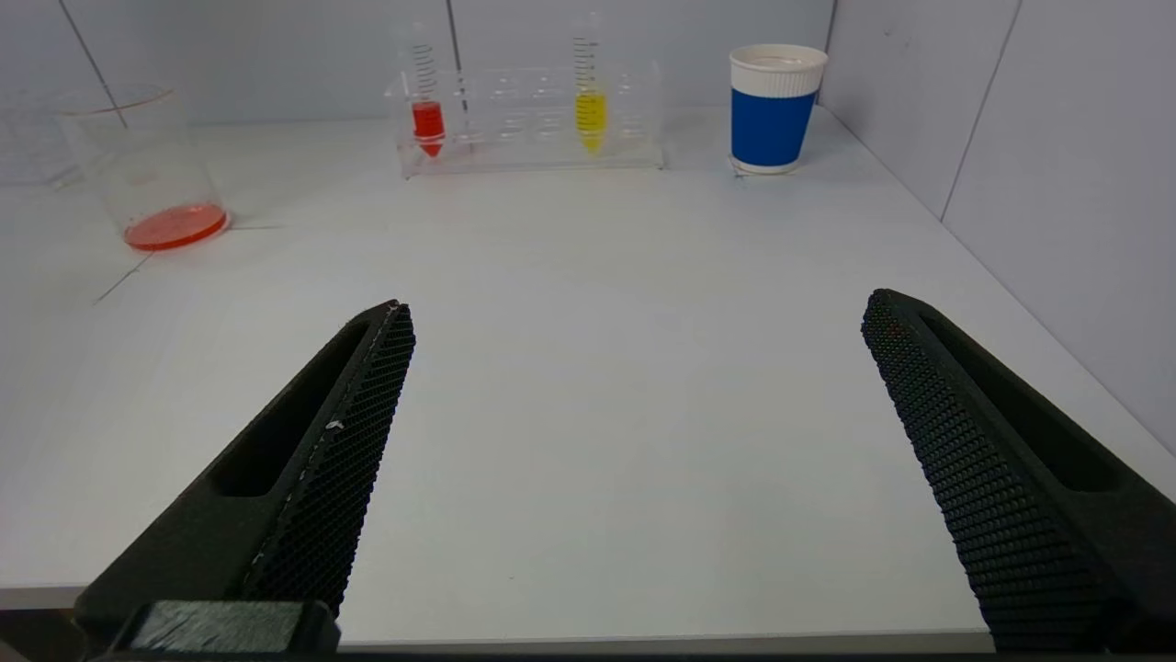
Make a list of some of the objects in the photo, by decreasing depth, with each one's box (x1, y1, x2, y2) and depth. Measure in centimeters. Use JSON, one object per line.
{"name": "clear test tube rack", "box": [390, 62, 664, 179], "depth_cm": 64.2}
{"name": "red liquid test tube", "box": [412, 101, 445, 157], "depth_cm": 53.3}
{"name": "yellow liquid test tube", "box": [575, 89, 608, 154], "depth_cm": 52.6}
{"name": "blue paper cup", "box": [730, 44, 828, 174], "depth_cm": 46.9}
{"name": "clear plastic cup", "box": [55, 85, 229, 251], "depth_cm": 40.6}

